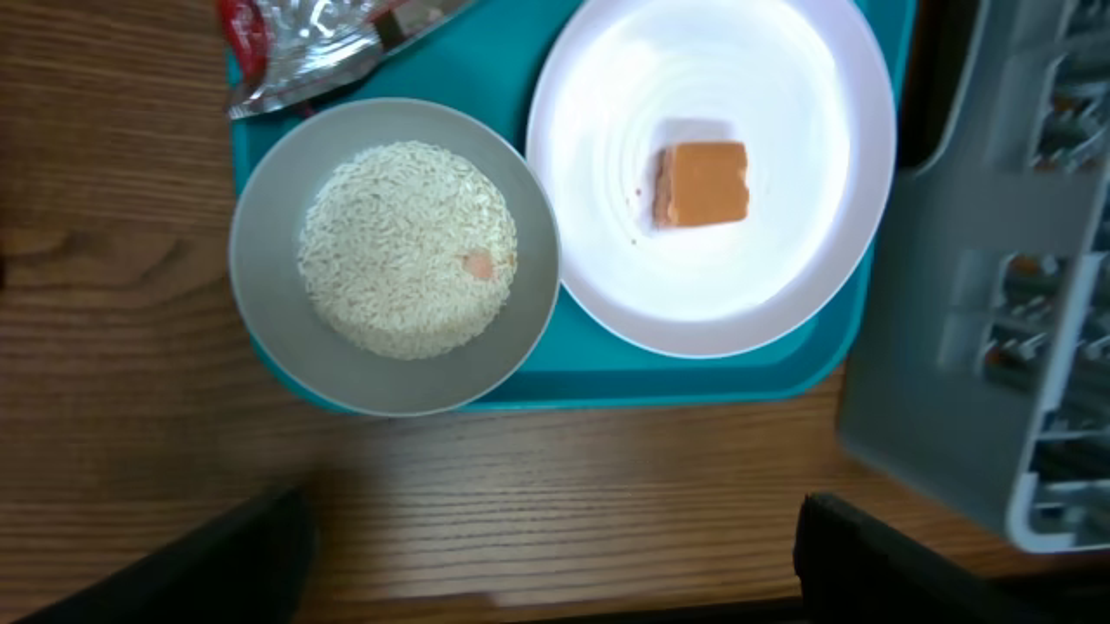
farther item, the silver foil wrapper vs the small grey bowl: The small grey bowl.
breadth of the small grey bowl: 12.1 cm.
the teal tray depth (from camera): 24.4 cm.
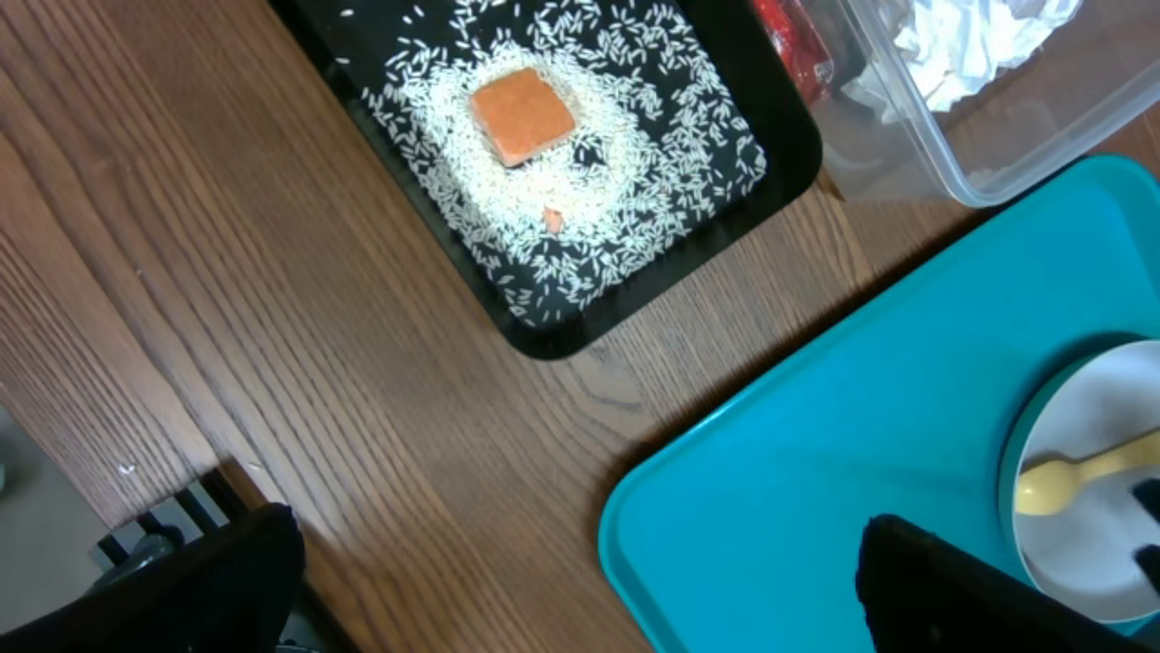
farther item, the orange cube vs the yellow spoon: The yellow spoon.
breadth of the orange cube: 3.8 cm.
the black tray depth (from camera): 30.1 cm.
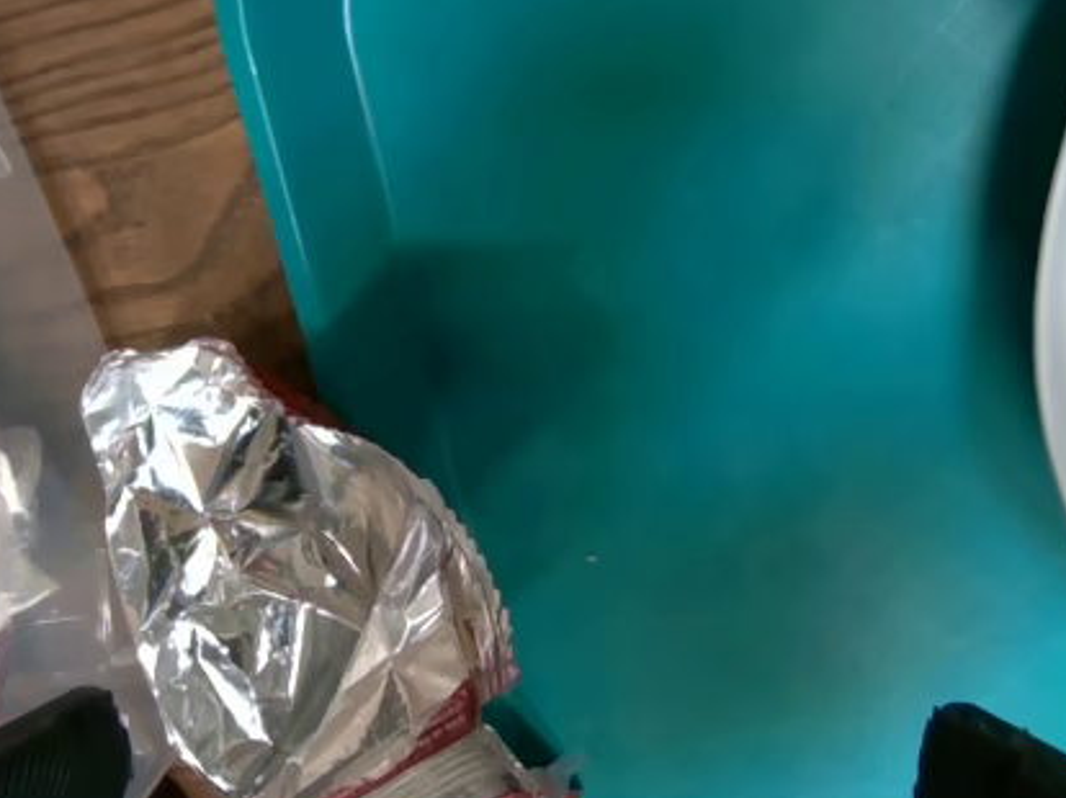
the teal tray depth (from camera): 13.9 cm.
